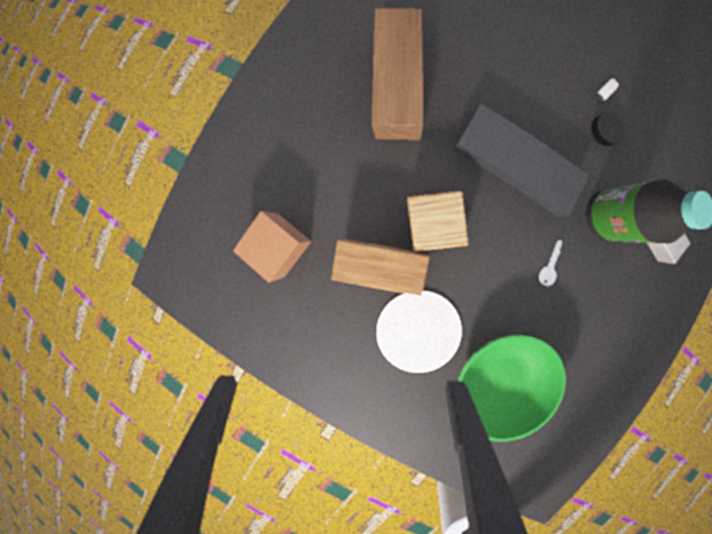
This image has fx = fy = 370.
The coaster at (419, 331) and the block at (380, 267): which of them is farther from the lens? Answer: the coaster
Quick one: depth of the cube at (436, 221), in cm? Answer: 33.7 cm
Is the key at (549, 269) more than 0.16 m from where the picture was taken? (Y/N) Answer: Y
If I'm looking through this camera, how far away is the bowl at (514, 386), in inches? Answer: 15.3 in
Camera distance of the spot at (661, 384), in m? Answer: 0.923 m
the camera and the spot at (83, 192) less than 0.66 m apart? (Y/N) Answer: N
